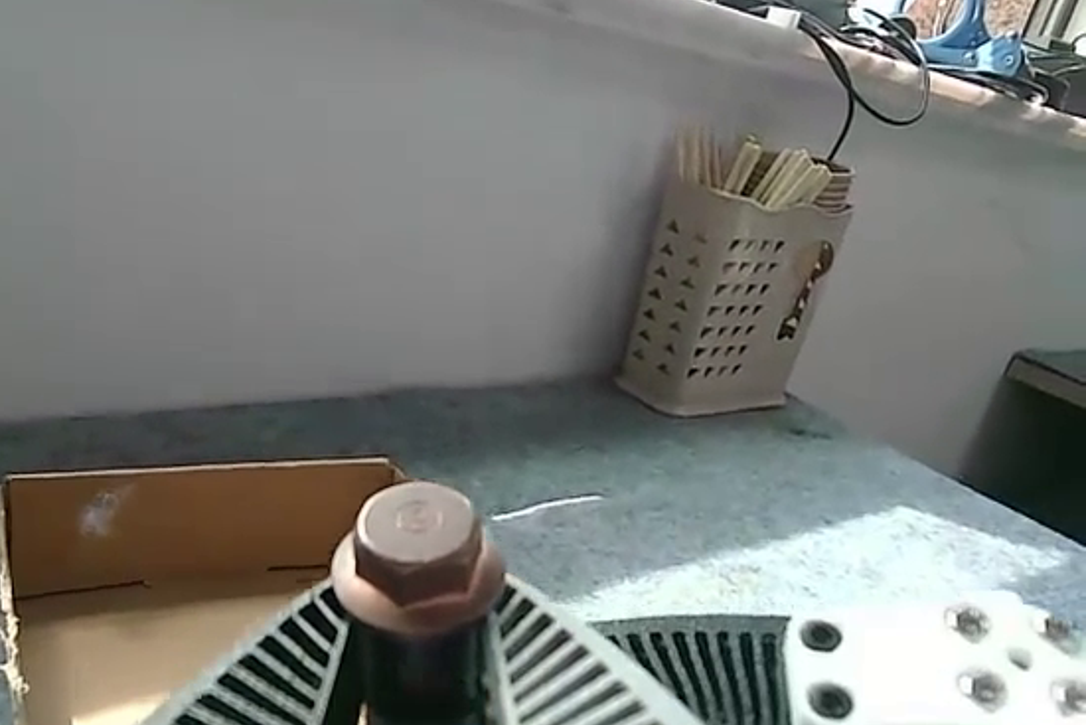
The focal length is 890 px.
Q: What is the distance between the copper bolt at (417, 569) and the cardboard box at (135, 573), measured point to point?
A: 27.9 cm
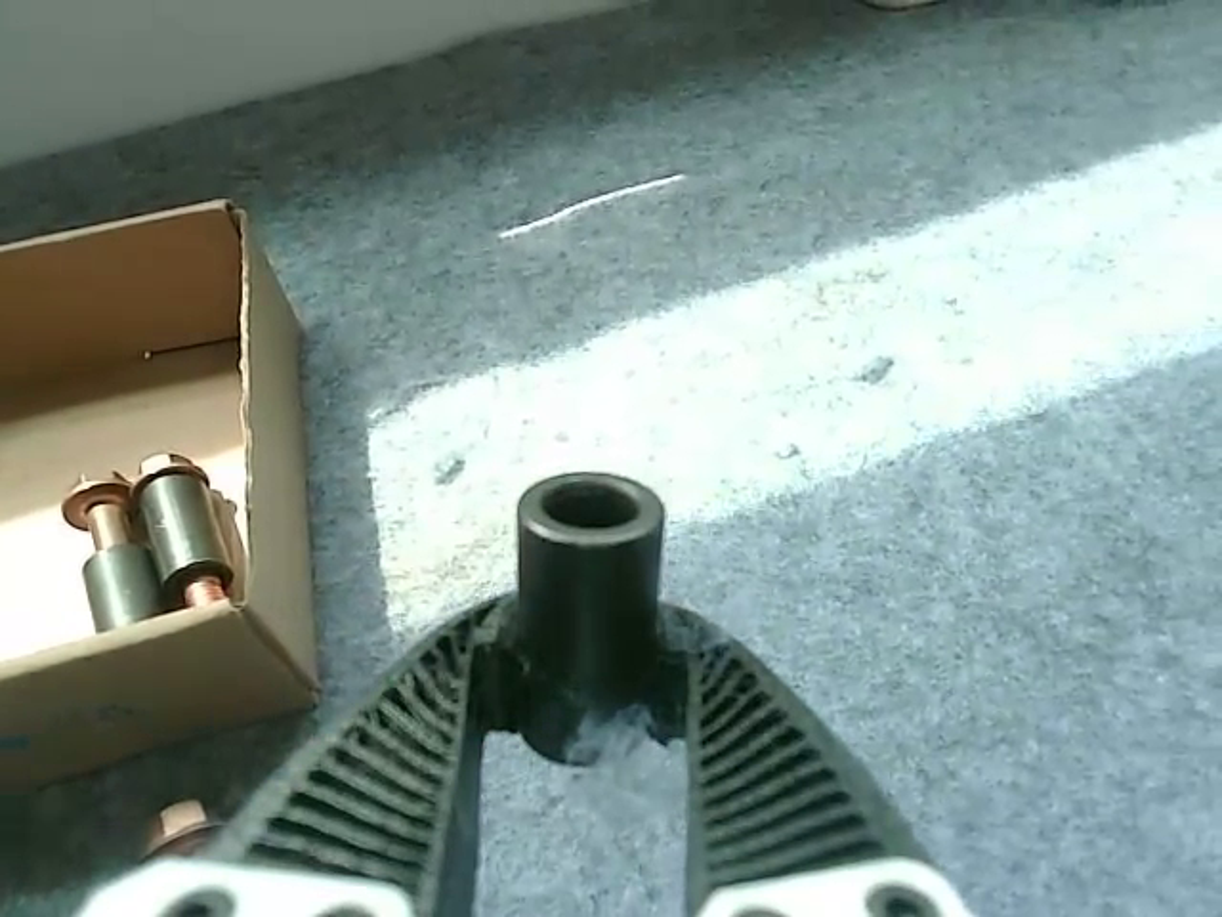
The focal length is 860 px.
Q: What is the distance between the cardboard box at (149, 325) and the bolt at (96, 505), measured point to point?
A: 7.6 cm
